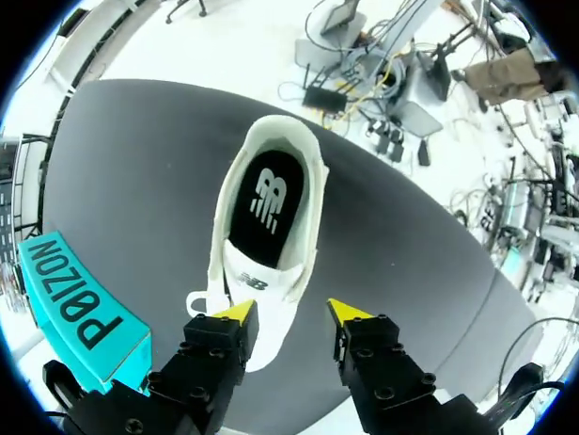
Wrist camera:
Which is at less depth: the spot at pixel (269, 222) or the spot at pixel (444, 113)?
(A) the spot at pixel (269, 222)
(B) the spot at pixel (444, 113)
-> (A)
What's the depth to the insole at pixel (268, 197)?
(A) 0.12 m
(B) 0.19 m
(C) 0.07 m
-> (B)
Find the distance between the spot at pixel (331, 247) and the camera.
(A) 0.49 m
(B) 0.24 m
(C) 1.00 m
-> (B)
